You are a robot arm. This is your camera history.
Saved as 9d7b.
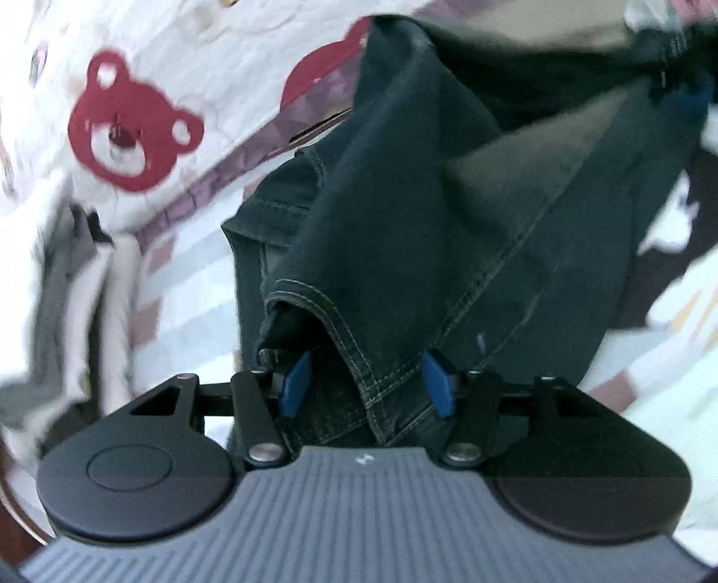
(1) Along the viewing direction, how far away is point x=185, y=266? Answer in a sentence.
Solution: I'd estimate 46.6 centimeters.
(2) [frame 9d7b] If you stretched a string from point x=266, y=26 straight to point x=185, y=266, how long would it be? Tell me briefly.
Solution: About 36.0 centimeters, straight-line.
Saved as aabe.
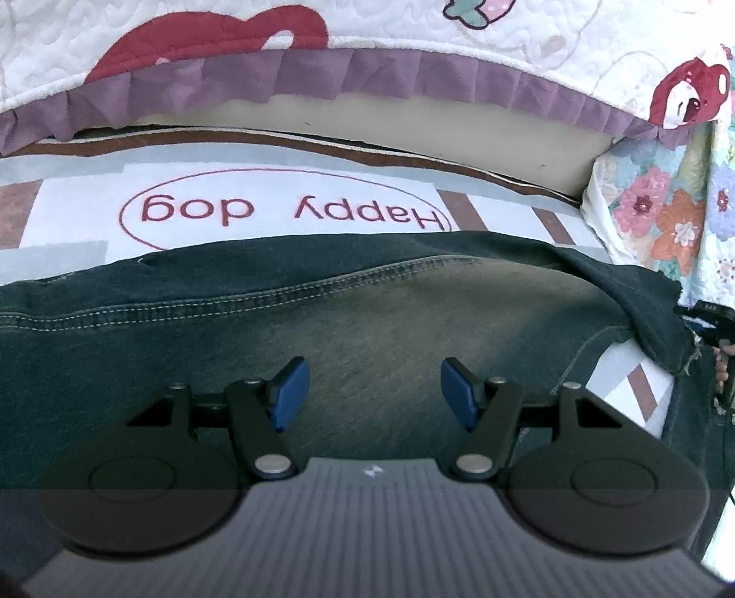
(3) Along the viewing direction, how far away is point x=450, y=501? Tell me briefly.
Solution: Maybe 5.1 centimeters.
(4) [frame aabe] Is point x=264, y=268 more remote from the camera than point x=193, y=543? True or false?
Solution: True
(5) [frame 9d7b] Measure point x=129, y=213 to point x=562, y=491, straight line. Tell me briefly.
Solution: approx 59.4 centimeters
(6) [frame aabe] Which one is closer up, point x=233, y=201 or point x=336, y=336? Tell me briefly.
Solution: point x=336, y=336
